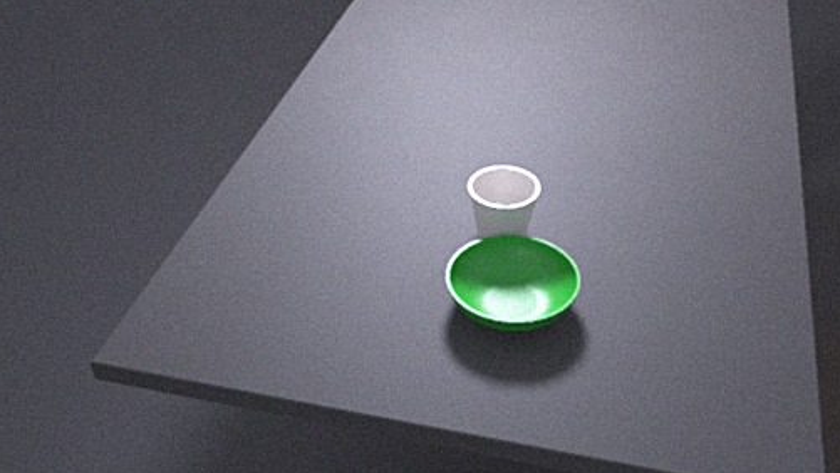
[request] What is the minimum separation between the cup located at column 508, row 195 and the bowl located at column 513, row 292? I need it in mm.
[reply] approximately 18mm
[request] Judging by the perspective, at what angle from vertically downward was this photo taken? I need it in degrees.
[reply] approximately 52 degrees
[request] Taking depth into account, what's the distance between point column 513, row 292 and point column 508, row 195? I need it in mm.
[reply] approximately 159mm
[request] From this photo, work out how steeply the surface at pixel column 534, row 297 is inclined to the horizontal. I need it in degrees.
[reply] approximately 1 degree
